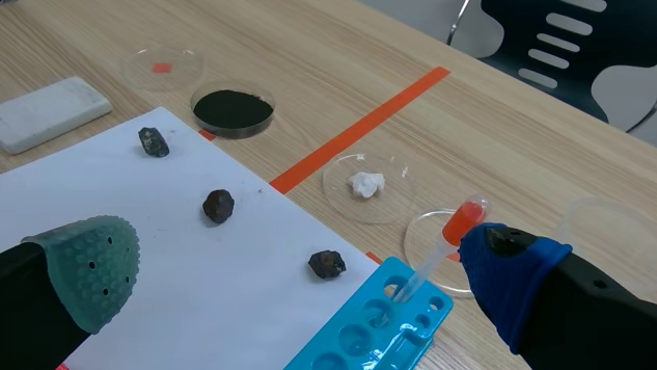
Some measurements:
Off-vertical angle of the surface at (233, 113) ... 87 deg
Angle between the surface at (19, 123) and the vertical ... 90 deg
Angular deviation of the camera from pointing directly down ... 44 deg
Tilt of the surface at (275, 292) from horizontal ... 1 deg
